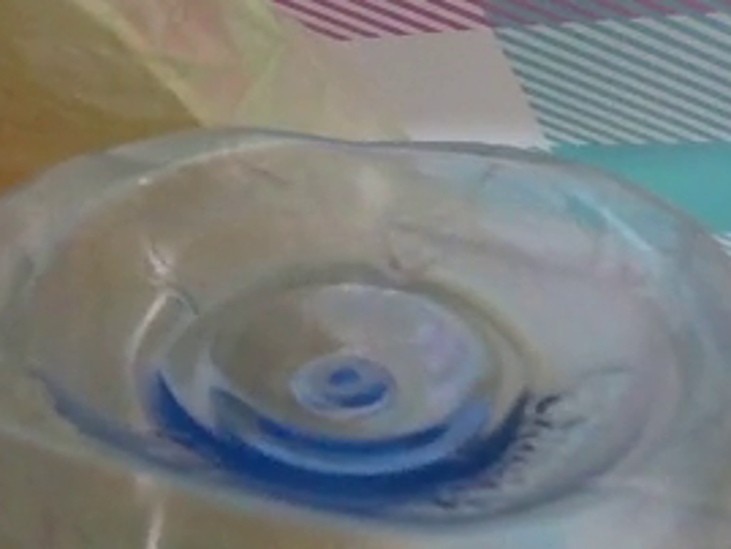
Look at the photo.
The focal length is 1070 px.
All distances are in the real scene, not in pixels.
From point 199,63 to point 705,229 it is 41.3cm.
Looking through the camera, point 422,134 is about 47.6cm away.
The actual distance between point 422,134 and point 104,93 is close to 34.9cm.
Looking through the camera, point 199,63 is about 13.2cm away.
